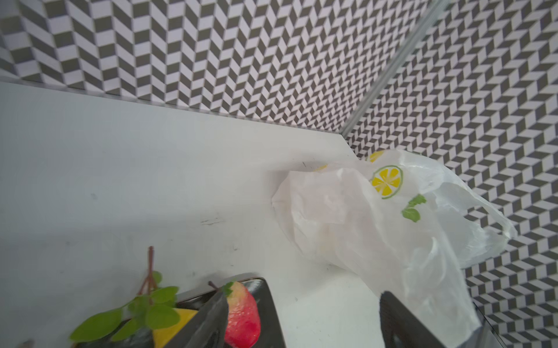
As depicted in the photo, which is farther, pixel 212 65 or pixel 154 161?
pixel 212 65

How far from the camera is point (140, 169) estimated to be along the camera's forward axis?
326 millimetres

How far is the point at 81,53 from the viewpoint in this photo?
0.326 m

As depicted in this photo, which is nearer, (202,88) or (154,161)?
(154,161)

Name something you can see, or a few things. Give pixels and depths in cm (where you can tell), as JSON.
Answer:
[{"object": "crinkly white plastic bag", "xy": [361, 216]}, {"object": "lemon", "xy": [165, 336], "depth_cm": 18.9}]

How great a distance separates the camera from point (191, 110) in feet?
1.562

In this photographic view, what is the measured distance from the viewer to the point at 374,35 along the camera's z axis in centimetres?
57.3

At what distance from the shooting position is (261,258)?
34.1cm

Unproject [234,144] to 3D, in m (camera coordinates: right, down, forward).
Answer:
(-0.150, -0.098, 0.470)

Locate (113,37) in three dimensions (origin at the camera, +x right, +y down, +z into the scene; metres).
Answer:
(-0.310, -0.238, 0.330)

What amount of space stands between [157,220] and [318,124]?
2.016 ft

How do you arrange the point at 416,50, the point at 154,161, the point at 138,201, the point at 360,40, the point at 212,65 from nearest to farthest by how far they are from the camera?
1. the point at 138,201
2. the point at 154,161
3. the point at 212,65
4. the point at 360,40
5. the point at 416,50

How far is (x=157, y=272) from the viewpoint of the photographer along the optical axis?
10.06 inches

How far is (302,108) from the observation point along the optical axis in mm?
655

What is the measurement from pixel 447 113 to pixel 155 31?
0.759 m

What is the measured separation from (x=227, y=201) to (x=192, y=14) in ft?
1.070

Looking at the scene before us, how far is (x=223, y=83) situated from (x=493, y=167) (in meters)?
0.748

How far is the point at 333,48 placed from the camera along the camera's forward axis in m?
0.544
